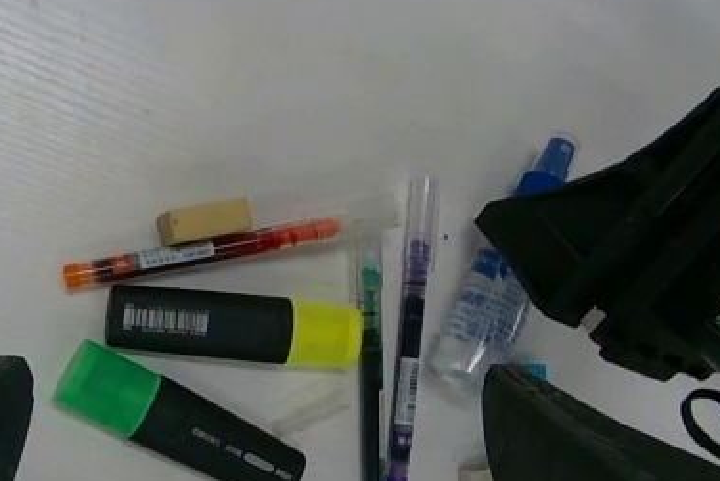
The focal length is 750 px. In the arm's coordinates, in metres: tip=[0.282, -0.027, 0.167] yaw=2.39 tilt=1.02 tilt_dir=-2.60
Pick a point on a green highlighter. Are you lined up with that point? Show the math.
Green highlighter: at (131, 401)
Spot straight below the gripper: (112, 360)
Offset right in the picture ≈ 0.007 m
Offset up in the picture ≈ -0.015 m
Picture right, in the arm's axes = (cos(yaw), sin(yaw)) = (cos(2.39), sin(2.39)) = (-0.731, 0.683)
Picture up, in the arm's axes = (-sin(yaw), cos(yaw)) = (-0.683, -0.731)
Move = offset right × picture right + offset up × picture up = 0.007 × (-0.731, 0.683) + (-0.015) × (-0.683, -0.731) = (0.005, 0.016) m
Target = tip + move = (0.282, -0.027) + (0.005, 0.016) = (0.287, -0.011) m
Length of the move = √(0.005² + 0.016²) = 0.017 m
Lined up (within 0.02 m)? 0.017 < 0.02, so yes
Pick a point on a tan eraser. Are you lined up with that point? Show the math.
Tan eraser: at (203, 221)
Spot straight below the gripper: (112, 360)
Offset right in the picture ≈ 0.031 m
Offset up in the picture ≈ 0.053 m
Picture right, in the arm's axes = (cos(yaw), sin(yaw)) = (cos(2.39), sin(2.39)) = (-0.731, 0.683)
Picture up, in the arm's axes = (-sin(yaw), cos(yaw)) = (-0.683, -0.731)
Move = offset right × picture right + offset up × picture up = 0.031 × (-0.731, 0.683) + 0.053 × (-0.683, -0.731) = (-0.059, -0.018) m
Target = tip + move = (0.282, -0.027) + (-0.059, -0.018) = (0.223, -0.045) m
Length of the move = √((-0.059)² + (-0.018)²) = 0.062 m
Lined up (within 0.02 m)? 0.062 ≥ 0.02, so no
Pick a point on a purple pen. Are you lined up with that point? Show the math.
Purple pen: at (422, 206)
Spot straight below the gripper: (112, 360)
Offset right in the picture ≈ 0.142 m
Offset up in the picture ≈ 0.071 m
Picture right, in the arm's axes = (cos(yaw), sin(yaw)) = (cos(2.39), sin(2.39)) = (-0.731, 0.683)
Picture up, in the arm's axes = (-sin(yaw), cos(yaw)) = (-0.683, -0.731)
Move = offset right × picture right + offset up × picture up = 0.142 × (-0.731, 0.683) + 0.071 × (-0.683, -0.731) = (-0.152, 0.045) m
Target = tip + move = (0.282, -0.027) + (-0.152, 0.045) = (0.130, 0.018) m
Length of the move = √((-0.152)² + 0.045²) = 0.159 m
Lined up (within 0.02 m)? 0.159 ≥ 0.02, so no
